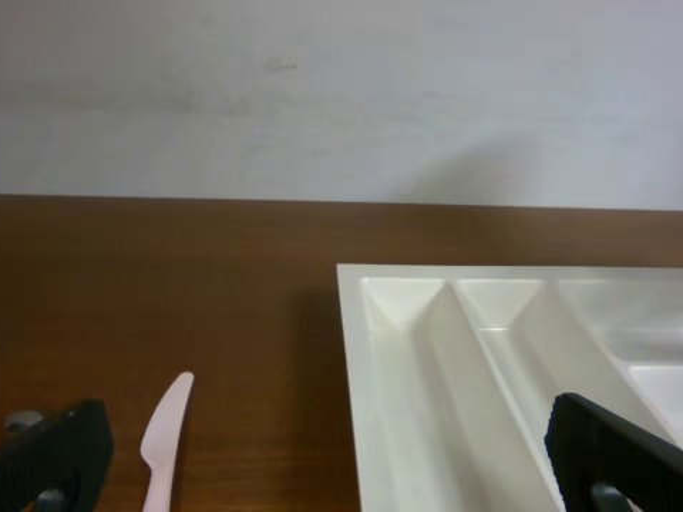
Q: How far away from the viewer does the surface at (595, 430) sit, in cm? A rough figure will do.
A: ~8 centimeters
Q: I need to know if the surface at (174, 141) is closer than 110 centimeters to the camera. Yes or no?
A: yes
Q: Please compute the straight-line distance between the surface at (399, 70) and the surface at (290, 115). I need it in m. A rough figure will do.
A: ~0.14 meters
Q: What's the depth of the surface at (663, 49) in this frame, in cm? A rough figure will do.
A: ~56 centimeters
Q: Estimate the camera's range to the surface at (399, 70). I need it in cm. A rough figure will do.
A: ~55 centimeters
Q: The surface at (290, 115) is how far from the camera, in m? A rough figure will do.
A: ~0.56 meters
